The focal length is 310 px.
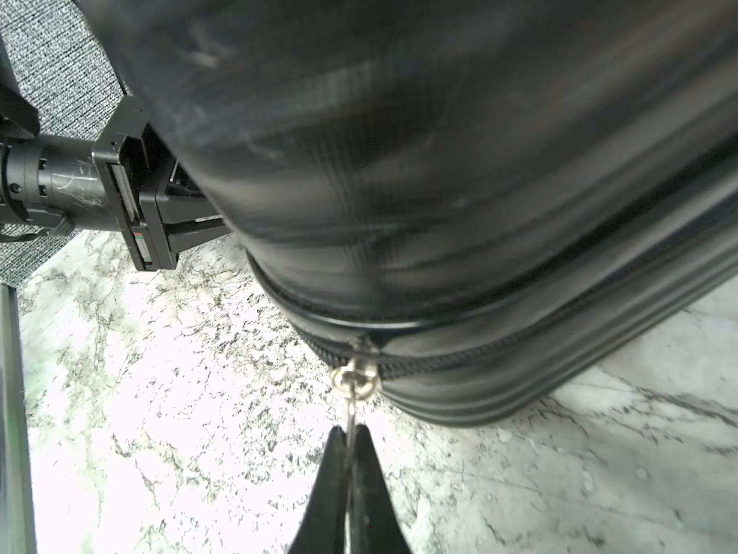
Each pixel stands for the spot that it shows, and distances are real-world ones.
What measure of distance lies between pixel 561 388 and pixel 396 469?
0.325 feet

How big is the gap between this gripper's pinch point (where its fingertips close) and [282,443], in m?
0.134

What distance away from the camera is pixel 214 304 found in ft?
0.991

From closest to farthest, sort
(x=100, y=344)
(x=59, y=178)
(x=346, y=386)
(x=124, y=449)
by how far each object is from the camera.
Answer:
1. (x=346, y=386)
2. (x=59, y=178)
3. (x=124, y=449)
4. (x=100, y=344)

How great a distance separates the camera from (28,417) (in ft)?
0.973

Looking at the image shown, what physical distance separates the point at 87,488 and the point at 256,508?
6.27 inches

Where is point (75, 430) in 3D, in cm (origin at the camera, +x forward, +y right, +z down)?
(26.9, -26.8, 13.0)

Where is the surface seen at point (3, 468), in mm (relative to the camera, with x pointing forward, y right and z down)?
(264, -331, 162)

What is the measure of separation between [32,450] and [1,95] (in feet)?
0.959

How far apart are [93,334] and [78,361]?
0.030 meters

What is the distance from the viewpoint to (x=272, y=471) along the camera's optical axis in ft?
0.649

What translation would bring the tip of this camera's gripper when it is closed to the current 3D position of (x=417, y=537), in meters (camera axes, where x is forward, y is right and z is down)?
(0.063, 0.029, 0.073)

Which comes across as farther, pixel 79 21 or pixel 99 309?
pixel 79 21

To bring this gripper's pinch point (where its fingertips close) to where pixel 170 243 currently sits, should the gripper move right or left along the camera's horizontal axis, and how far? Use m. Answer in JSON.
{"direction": "left", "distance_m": 0.128}

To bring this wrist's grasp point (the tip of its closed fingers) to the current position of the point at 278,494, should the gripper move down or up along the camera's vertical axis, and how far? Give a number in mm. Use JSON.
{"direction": "down", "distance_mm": 76}

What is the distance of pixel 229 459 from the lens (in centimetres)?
21.1

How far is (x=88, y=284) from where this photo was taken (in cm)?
40.6

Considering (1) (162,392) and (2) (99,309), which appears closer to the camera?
(1) (162,392)

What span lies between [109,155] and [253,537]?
0.714 ft

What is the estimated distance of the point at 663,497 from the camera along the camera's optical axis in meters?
0.143

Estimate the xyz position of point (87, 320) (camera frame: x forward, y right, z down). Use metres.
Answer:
(0.360, -0.346, 0.050)

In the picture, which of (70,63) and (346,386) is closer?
(346,386)

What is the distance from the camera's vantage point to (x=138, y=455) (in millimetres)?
234

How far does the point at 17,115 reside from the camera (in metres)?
0.161

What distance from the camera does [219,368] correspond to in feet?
0.843

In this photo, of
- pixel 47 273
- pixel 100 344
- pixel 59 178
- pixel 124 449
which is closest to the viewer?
pixel 59 178

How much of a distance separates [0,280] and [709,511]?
0.816 metres
